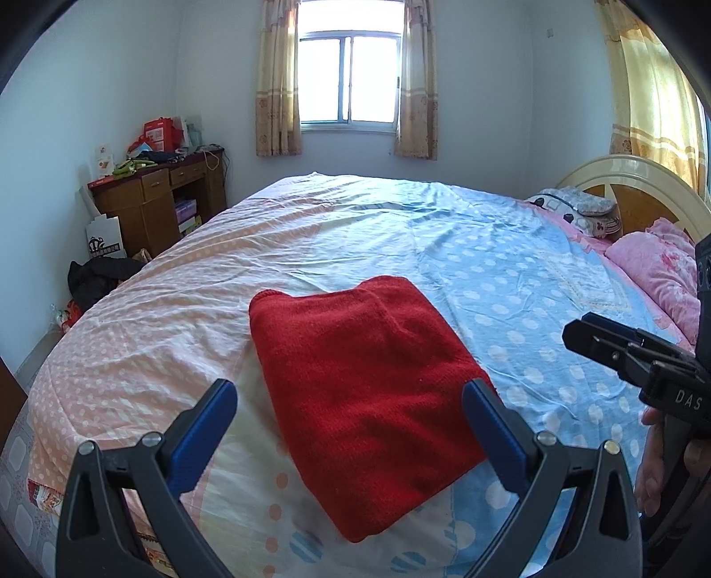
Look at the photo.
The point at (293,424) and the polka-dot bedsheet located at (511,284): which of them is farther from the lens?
the polka-dot bedsheet located at (511,284)

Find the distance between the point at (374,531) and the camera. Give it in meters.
about 0.124m

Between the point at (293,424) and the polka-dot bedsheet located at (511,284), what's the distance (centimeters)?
about 47.1cm

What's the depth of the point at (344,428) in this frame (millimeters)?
about 177mm

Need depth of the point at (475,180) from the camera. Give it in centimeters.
about 200.9cm

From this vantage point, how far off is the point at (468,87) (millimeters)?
about 1574mm

